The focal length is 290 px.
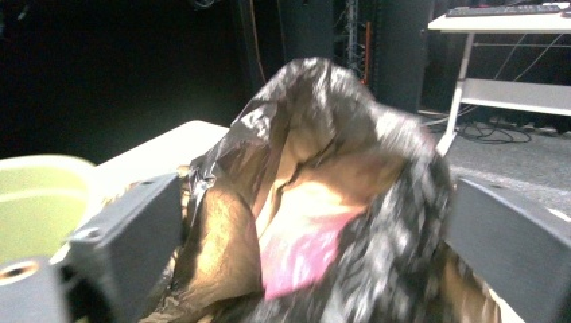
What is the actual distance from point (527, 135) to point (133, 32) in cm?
225.0

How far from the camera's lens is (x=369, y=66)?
1.835 metres

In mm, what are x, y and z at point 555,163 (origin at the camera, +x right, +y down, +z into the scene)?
(1462, 12, 1571)

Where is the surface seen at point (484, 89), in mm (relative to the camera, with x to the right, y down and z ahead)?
(1258, -454, 1835)

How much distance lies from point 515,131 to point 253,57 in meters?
1.744

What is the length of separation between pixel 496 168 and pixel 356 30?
3.619 ft

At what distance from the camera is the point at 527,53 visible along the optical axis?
1720mm

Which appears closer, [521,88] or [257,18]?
[257,18]

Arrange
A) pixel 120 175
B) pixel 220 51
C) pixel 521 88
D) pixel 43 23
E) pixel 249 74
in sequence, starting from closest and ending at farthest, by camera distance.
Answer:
pixel 120 175 < pixel 43 23 < pixel 220 51 < pixel 249 74 < pixel 521 88

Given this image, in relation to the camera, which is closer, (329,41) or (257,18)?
(257,18)

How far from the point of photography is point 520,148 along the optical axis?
172.5cm

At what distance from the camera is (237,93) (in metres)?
1.577

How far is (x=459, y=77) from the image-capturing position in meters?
1.778

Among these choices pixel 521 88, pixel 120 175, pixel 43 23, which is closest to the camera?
pixel 120 175

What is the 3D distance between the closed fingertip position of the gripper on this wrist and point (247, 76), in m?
1.543

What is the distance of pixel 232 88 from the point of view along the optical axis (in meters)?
1.536

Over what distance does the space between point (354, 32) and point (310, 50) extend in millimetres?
291

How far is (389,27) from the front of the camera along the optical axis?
167.3cm

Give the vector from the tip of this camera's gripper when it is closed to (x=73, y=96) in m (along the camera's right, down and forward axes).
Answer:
(-0.704, -0.221, 0.842)

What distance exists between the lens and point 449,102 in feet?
6.763

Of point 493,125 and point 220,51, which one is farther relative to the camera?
point 493,125

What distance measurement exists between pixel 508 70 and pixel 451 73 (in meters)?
0.309

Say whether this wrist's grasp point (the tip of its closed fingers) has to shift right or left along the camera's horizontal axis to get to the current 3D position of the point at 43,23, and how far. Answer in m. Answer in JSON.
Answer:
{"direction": "left", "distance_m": 0.720}

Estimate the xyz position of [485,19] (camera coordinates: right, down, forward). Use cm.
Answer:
(101.2, -71.7, 146.6)

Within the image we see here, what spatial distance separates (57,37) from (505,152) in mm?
2177

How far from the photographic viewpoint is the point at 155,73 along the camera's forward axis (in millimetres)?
1171
